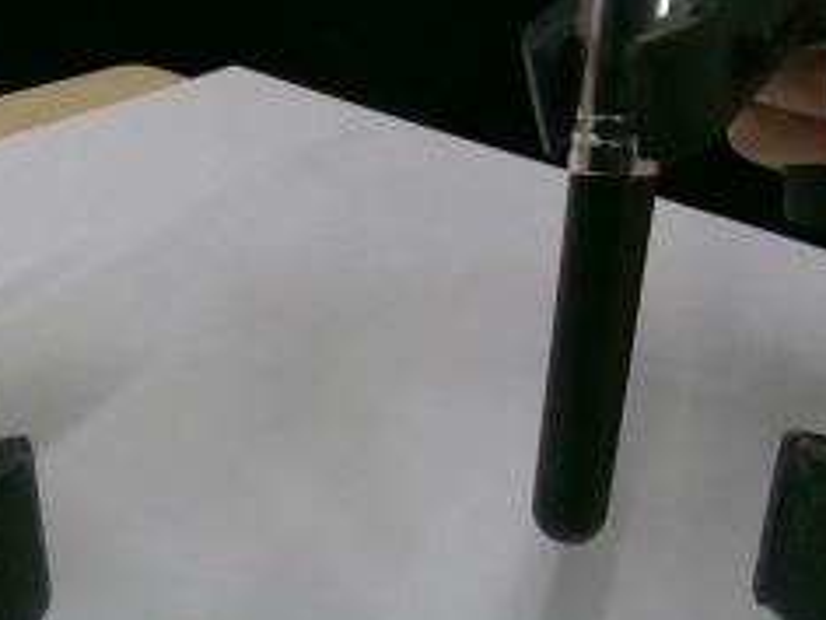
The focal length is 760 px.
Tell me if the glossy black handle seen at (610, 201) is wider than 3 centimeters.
no
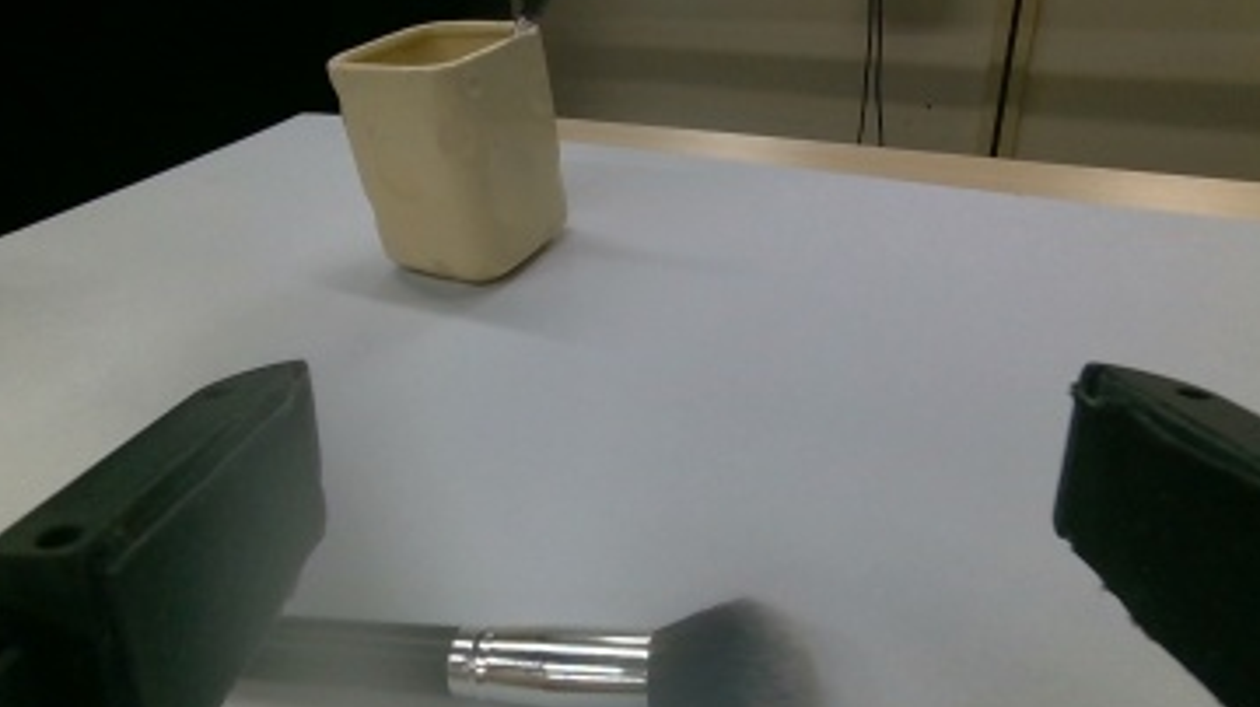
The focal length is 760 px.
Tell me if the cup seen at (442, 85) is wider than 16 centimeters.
no
